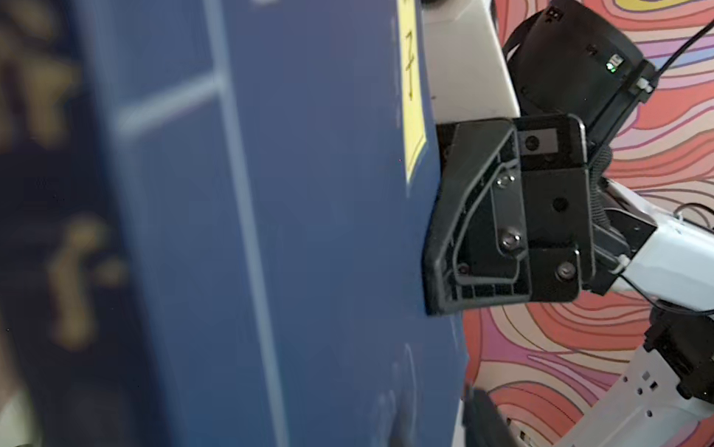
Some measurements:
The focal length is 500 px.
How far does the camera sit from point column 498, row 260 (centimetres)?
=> approximately 18 cm
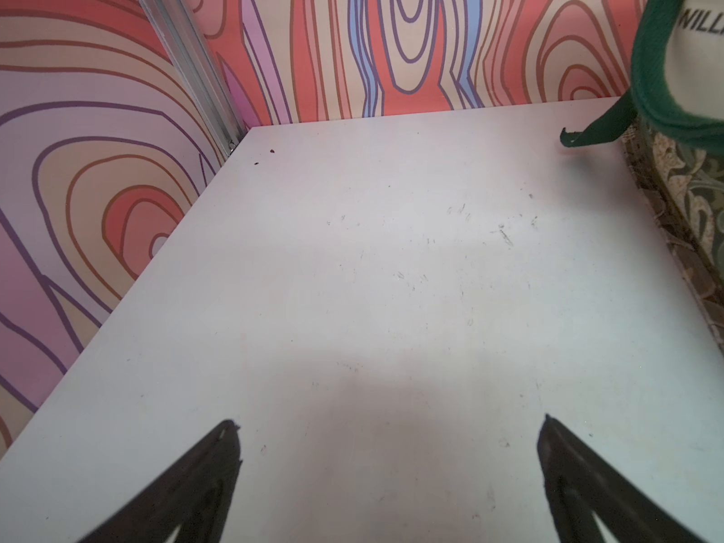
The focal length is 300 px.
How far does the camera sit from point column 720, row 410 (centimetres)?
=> approximately 14 cm
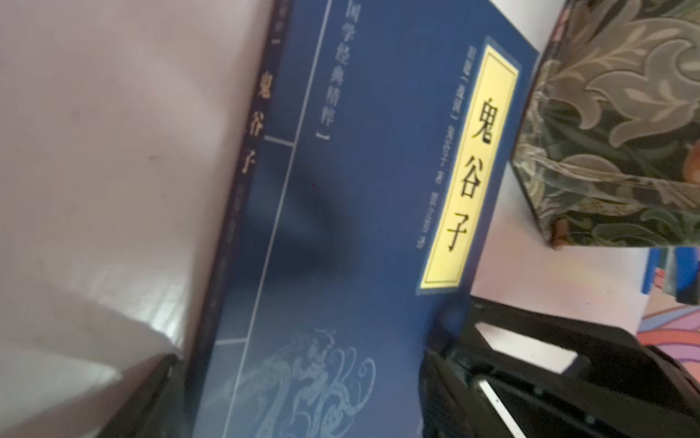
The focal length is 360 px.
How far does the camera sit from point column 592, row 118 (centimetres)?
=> approximately 19 cm
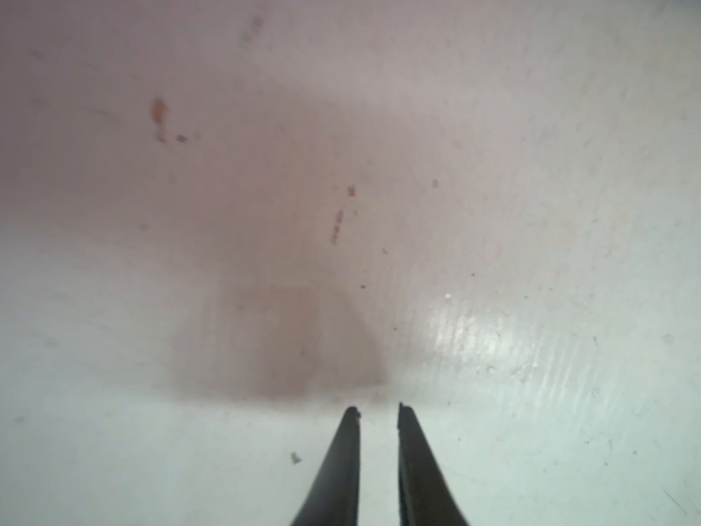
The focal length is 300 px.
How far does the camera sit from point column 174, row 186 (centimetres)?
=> approximately 9 cm
